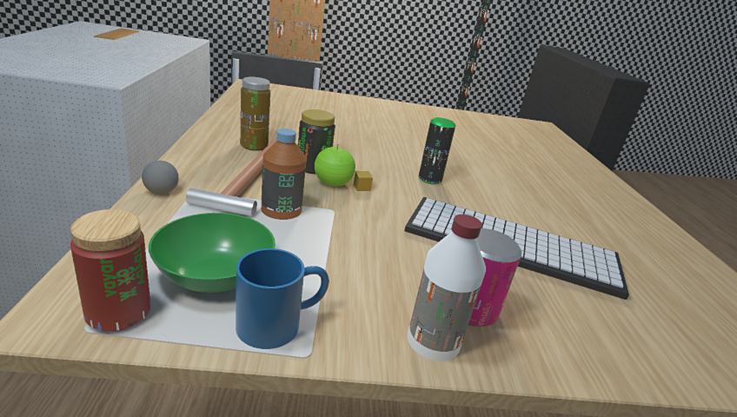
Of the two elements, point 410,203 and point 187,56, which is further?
point 187,56

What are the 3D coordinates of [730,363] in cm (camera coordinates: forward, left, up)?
(60.5, -47.9, -20.5)

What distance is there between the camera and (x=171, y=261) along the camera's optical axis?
591 mm

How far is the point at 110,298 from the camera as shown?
0.470 metres

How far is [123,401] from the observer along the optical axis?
4.646 feet

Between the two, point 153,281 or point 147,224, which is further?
point 147,224

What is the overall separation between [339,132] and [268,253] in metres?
0.702

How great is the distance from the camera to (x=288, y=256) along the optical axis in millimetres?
528

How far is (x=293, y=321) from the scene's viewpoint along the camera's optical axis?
0.509m

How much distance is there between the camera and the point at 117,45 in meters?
1.551

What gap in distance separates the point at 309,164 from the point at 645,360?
644mm

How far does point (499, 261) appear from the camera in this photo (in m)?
0.543

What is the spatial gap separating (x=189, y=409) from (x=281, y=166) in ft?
3.554

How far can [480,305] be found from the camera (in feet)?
1.884

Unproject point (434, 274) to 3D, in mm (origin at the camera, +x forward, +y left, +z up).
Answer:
(489, -71, -71)

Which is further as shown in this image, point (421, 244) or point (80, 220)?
point (421, 244)

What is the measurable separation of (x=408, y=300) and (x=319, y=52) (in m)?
2.131
